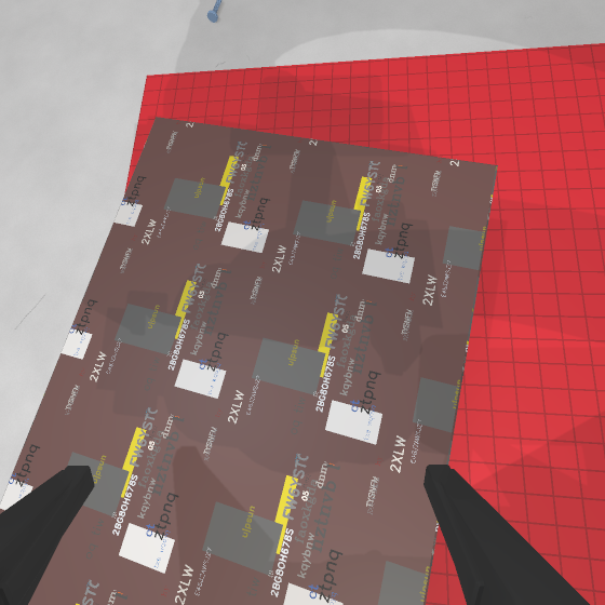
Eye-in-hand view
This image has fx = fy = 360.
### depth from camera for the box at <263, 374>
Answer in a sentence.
The depth at the box at <263, 374> is 4.9 inches.

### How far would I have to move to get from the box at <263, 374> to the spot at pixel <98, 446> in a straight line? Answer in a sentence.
Measured in 3D, the distance from the box at <263, 374> to the spot at pixel <98, 446> is 2.4 inches.

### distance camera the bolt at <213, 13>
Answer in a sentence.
The distance between the lens and the bolt at <213, 13> is 9.8 inches.

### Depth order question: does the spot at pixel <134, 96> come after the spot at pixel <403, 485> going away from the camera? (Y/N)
Y

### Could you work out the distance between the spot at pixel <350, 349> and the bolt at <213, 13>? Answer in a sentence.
The 3D distance between the spot at pixel <350, 349> and the bolt at <213, 13> comes to 10.3 inches.

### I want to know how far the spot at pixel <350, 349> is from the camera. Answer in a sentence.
The depth of the spot at pixel <350, 349> is 4.8 inches.

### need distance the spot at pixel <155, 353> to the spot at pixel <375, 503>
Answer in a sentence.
The spot at pixel <155, 353> and the spot at pixel <375, 503> are 3.5 inches apart.

